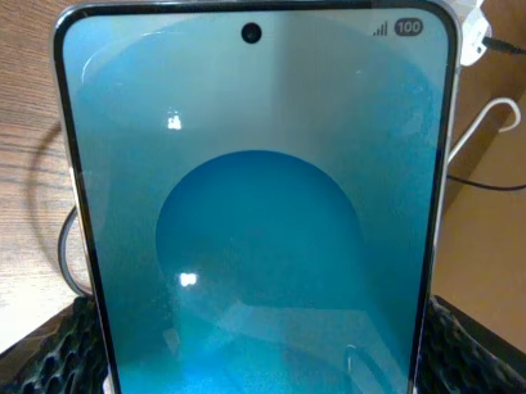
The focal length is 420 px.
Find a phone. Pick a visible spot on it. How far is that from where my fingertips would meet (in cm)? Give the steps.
Where the fingertips would meet: at (260, 318), depth: about 9.5 cm
Phone: at (256, 107), depth: about 7.6 cm
Forward = object depth - fingertip depth = 7.6 - 9.5 = -1.9 cm
Right of the fingertips: about -0.1 cm
Down from the fingertips: about -4.5 cm
Total distance = sqrt(forward^2 + right^2 + down^2) = sqrt((-1.9)^2 + (-0.1)^2 + (-4.5)^2) = 4.9 cm
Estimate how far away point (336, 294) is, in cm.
8.7
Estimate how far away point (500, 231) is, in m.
0.771
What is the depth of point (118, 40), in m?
0.072
